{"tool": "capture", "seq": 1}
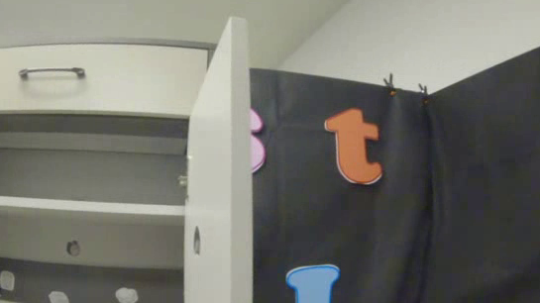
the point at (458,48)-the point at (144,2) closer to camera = point at (458,48)
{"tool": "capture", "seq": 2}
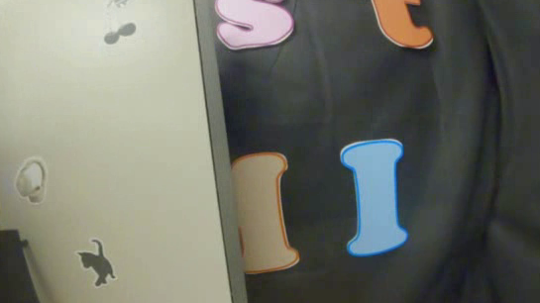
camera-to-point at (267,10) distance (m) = 0.74
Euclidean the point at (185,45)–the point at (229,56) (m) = 0.43
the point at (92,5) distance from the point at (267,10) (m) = 0.53
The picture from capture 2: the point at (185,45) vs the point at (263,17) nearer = point at (185,45)
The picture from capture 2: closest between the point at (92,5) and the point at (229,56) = point at (92,5)
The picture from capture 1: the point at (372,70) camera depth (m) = 1.76
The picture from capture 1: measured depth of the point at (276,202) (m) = 0.85
